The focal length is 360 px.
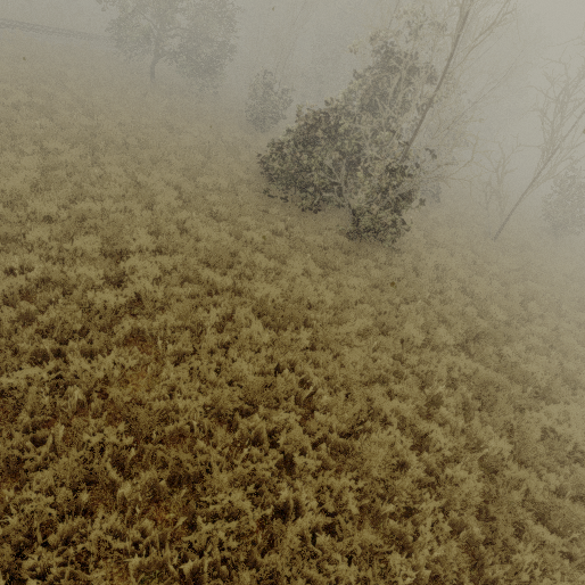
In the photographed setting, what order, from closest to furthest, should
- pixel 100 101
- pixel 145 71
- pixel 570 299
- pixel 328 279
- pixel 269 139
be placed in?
pixel 328 279, pixel 570 299, pixel 100 101, pixel 269 139, pixel 145 71

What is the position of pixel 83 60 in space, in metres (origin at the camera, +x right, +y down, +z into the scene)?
(-12.98, -14.42, 22.82)

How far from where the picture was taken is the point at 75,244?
24.1ft

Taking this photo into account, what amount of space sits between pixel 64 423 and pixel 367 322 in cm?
582

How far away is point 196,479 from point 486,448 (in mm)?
4861

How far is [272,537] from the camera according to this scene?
180 inches

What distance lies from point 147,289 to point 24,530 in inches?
156

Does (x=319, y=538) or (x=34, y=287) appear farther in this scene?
(x=34, y=287)

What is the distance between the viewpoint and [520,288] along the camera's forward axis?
13310mm

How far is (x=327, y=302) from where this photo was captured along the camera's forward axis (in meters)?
8.60

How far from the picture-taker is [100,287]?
685cm

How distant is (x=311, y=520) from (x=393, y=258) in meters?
9.27

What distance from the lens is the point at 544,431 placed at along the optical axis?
7601 mm

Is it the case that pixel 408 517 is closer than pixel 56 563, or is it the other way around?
pixel 56 563

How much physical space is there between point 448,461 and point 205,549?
436 centimetres

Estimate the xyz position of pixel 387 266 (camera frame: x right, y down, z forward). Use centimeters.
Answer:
(303, -82, 1152)

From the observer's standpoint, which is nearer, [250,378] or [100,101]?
[250,378]

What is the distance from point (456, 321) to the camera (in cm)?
970

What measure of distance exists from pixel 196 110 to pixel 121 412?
19376mm

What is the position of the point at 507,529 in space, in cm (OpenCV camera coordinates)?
(298, 329, 502)

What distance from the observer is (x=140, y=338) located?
6611 mm

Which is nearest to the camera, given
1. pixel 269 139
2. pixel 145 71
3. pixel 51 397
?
pixel 51 397

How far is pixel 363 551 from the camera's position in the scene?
4.45 meters
